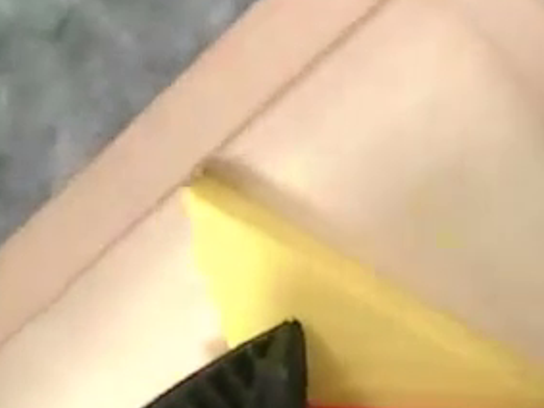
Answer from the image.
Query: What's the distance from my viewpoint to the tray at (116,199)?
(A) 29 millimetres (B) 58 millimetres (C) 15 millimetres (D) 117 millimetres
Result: (D) 117 millimetres
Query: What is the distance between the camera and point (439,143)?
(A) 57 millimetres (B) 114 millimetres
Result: (B) 114 millimetres
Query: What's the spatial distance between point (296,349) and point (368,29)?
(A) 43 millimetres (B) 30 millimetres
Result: (A) 43 millimetres
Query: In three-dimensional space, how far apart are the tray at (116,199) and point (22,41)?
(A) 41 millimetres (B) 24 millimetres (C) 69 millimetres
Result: (B) 24 millimetres
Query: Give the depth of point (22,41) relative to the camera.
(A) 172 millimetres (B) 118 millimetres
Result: (B) 118 millimetres
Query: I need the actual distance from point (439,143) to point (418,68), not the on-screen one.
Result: 11 millimetres
